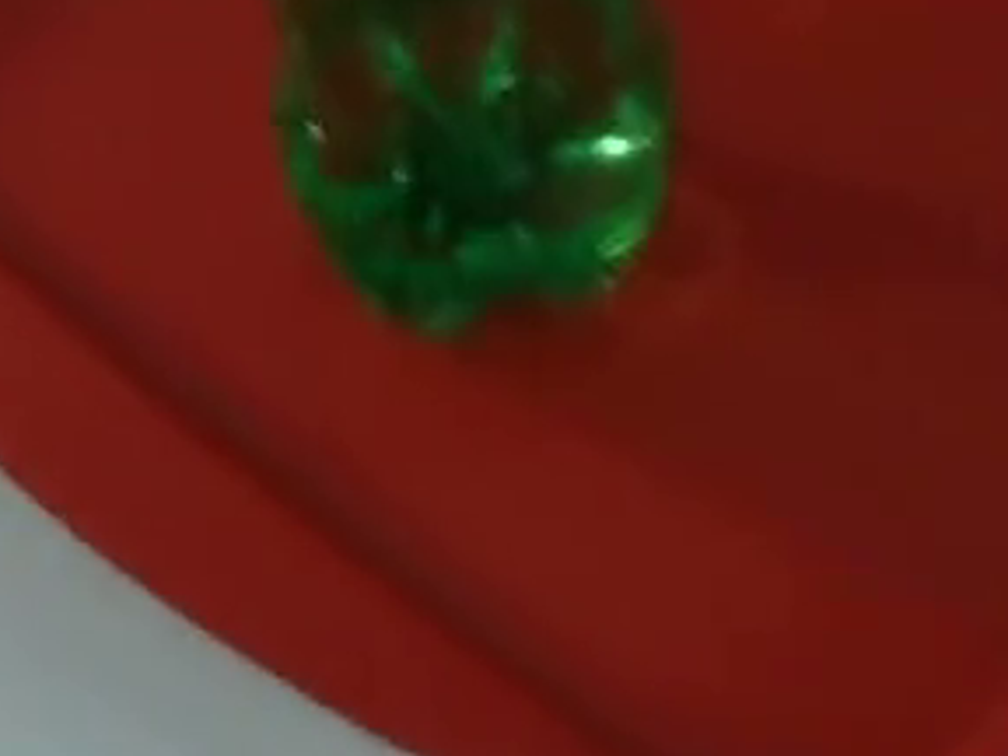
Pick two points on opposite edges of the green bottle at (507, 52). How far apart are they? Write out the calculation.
Actual size ≈ 5.6 cm
Edge pixels: (286, 63), (664, 45)
Apparent size = sqrt((664 - 286)^2 + (63 - 45)^2) = 378 px
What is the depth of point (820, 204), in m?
0.343
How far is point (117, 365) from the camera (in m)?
0.347
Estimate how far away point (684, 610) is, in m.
0.316
